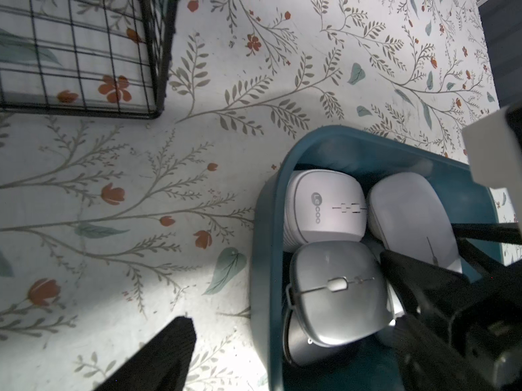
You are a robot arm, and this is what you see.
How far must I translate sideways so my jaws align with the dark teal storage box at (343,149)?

Should be 3.7 centimetres right.

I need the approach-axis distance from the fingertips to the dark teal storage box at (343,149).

8.9 centimetres forward.

